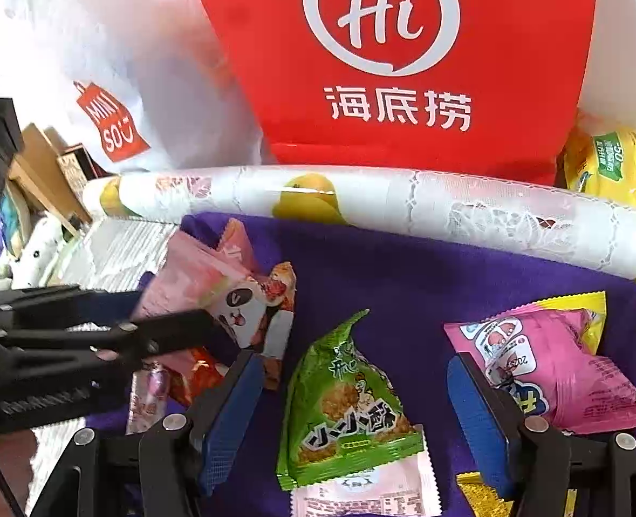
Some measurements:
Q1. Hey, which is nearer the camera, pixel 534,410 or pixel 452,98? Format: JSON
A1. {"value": "pixel 534,410"}

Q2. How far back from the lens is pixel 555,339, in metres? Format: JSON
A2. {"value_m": 0.113}

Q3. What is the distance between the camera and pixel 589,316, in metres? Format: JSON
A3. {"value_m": 0.135}

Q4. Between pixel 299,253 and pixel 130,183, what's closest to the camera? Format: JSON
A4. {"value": "pixel 299,253"}

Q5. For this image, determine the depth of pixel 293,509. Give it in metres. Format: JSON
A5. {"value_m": 0.144}

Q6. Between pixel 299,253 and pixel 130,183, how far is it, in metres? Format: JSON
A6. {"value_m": 0.202}

